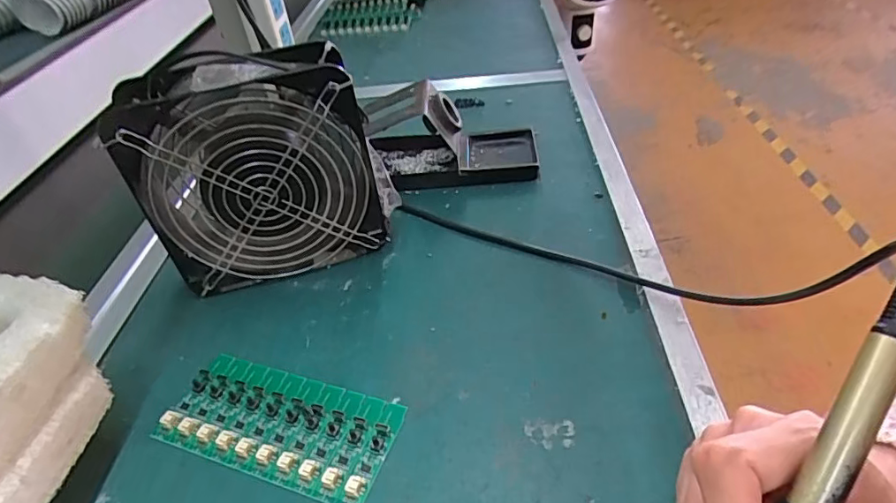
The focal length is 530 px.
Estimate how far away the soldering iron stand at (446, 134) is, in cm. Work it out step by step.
Edges: (370, 143), (531, 129)
True span: about 14.7 cm
Apparent span = sqrt((531 - 370)^2 + (143 - 129)^2) = 162 px
Distance = focal length * true span / apparent span = 530 * 14.7 / 162 = 48.1 cm
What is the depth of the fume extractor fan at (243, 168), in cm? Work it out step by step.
Edges: (118, 170), (363, 111)
True span: about 17.6 cm
Apparent span = sqrt((363 - 118)^2 + (170 - 111)^2) = 252 px
Distance = focal length * true span / apparent span = 530 * 17.6 / 252 = 37.0 cm
